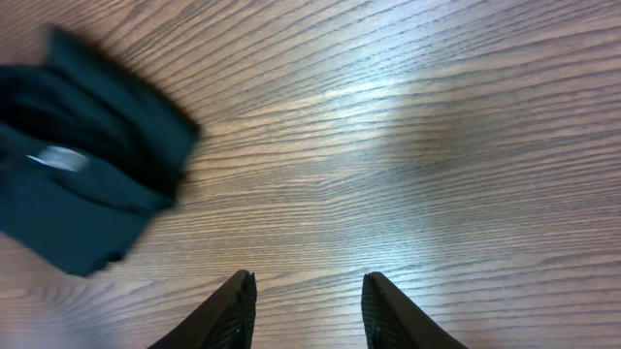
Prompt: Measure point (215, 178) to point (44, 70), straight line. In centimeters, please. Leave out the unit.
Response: 19.9

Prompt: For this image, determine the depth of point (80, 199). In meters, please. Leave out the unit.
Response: 0.343

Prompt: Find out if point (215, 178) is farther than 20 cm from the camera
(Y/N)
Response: Y

